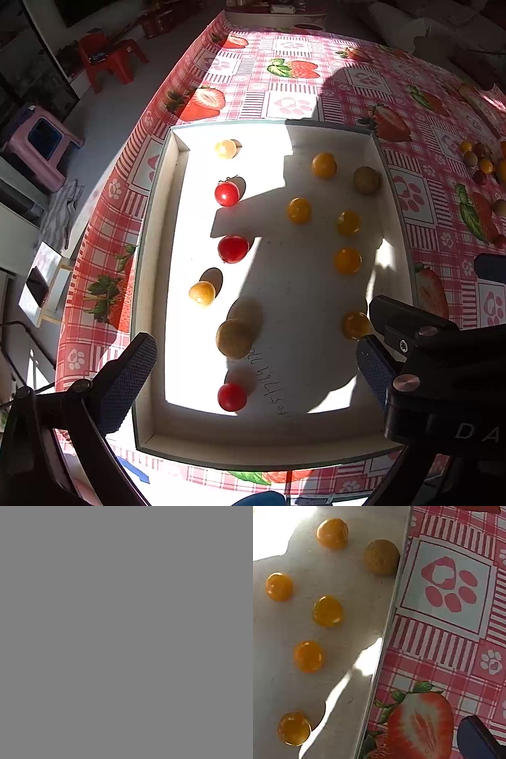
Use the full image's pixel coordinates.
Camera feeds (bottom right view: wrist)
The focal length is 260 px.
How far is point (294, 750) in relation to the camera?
166 mm

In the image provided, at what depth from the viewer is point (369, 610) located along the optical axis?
0.617 ft

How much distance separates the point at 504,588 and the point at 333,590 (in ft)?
0.46

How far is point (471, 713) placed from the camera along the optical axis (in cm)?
17.7

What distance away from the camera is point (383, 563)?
7.05 inches

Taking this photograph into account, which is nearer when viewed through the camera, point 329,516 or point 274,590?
point 274,590

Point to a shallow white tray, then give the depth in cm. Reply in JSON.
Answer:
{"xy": [388, 628], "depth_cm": 15.5}

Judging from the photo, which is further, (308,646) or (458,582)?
(458,582)

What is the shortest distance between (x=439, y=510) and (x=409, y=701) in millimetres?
165

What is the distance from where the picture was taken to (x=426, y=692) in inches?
7.09

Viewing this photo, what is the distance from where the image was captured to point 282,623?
184 millimetres

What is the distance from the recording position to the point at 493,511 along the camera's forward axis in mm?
214

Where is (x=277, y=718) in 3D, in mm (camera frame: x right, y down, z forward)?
(-73, 63, 170)

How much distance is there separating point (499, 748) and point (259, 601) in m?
0.19

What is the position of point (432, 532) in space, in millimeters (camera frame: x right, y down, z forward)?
(47, -85, 207)

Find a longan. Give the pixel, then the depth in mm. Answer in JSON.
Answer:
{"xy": [381, 557], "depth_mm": 178}

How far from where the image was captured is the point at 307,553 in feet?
0.64

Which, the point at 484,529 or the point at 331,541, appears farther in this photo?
the point at 484,529

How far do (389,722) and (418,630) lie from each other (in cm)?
6.9
